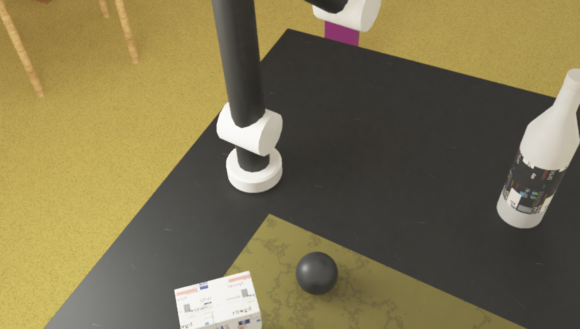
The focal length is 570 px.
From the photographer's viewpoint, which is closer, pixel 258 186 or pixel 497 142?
pixel 258 186

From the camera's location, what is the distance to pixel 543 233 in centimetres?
96.8

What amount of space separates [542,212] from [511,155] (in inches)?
6.63

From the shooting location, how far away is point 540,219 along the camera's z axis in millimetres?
973

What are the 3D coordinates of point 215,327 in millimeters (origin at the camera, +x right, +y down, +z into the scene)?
(-94, 204, 716)

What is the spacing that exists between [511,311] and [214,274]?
46.8 cm

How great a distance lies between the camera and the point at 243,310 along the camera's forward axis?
2.354 ft

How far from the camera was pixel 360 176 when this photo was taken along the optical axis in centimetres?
106.3

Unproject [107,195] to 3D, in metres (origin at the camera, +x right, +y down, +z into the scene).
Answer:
(-0.587, 0.100, 1.841)

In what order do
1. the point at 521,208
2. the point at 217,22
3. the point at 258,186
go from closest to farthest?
the point at 217,22, the point at 521,208, the point at 258,186

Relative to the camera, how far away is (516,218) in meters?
0.96

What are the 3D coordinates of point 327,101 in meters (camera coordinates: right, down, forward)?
(0.080, -0.132, 1.204)

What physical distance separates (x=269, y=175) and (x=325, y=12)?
302 mm

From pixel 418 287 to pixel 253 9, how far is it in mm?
495

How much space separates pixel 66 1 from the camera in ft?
8.58

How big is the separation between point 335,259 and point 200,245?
0.755ft

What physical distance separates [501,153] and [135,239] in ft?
2.28

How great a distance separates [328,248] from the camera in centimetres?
95.9

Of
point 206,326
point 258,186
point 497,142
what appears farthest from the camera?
point 497,142

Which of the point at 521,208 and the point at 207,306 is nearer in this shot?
the point at 207,306

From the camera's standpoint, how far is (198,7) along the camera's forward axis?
255.1 centimetres

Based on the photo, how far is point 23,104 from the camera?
2.15 meters
